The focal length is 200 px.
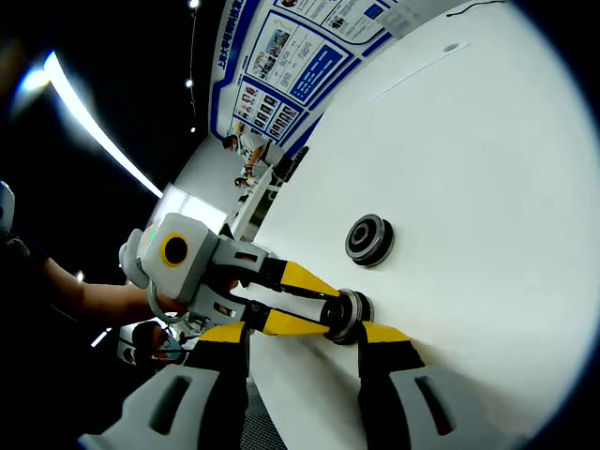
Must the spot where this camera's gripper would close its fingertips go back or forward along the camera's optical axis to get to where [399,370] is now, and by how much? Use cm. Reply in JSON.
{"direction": "back", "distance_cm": 6.8}

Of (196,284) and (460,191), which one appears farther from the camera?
(196,284)

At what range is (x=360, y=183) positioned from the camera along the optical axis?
0.240 metres

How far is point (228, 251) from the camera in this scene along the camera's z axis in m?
0.175

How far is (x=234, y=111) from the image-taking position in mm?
2984

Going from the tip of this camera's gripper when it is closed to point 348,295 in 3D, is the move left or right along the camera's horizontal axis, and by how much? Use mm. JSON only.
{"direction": "right", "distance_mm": 28}

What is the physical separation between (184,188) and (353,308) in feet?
15.700

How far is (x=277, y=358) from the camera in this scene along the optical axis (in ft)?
0.646

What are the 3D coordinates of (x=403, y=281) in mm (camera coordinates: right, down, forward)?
(69, 34, 121)

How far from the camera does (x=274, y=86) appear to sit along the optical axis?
7.274 feet

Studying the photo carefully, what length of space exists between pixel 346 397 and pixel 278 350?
12.1cm

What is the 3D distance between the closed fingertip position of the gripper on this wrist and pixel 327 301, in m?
0.029

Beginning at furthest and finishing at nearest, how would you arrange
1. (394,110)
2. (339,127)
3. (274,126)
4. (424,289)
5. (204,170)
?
(204,170) > (274,126) > (339,127) > (394,110) > (424,289)

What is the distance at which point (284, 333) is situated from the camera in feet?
0.419

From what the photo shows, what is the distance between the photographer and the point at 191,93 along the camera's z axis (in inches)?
97.61

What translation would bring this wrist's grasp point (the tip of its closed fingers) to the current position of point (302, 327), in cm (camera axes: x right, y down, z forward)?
(-0.5, 0.6, 0.3)

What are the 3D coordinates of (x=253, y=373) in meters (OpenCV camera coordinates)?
(-0.071, 0.199, 0.221)

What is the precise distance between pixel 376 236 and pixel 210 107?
4223mm

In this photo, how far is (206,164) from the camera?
4.065m

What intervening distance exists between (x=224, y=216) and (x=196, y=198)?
79.6cm

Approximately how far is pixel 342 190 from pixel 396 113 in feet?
0.503

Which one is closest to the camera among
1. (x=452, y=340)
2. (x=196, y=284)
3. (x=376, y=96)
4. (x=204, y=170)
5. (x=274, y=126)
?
(x=452, y=340)

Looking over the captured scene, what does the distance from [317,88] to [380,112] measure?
94.31 inches

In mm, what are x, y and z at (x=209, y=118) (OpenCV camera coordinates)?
(-2021, -2433, 3404)

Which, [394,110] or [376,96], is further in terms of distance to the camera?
[376,96]

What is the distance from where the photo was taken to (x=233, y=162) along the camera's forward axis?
4218 millimetres

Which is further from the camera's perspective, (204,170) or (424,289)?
(204,170)
